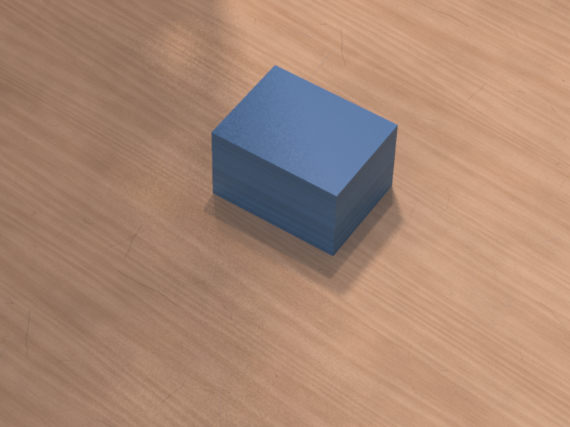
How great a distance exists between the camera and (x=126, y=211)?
0.71m

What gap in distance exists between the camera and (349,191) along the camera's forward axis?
67.5cm

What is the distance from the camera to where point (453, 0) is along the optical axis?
785 millimetres

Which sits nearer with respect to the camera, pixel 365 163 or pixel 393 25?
pixel 365 163

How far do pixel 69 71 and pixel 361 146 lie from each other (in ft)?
0.47

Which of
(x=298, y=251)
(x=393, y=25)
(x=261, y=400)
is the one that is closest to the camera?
(x=261, y=400)

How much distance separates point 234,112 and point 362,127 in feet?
0.16

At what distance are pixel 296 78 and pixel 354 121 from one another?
3.1 centimetres

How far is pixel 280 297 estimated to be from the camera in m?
0.68

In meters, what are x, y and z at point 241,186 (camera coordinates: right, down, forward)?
(-0.017, -0.011, 0.697)

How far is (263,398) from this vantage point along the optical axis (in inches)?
25.62

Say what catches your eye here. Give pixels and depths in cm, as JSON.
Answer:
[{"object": "block", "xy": [303, 159], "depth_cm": 67.7}]

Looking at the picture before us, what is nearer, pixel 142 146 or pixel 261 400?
pixel 261 400

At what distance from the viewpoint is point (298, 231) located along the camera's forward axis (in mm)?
695

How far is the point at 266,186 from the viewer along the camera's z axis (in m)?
0.69

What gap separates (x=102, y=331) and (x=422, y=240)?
0.13 meters

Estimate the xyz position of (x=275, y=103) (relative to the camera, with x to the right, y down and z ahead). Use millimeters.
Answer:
(-4, -42, 695)

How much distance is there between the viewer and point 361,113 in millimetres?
693
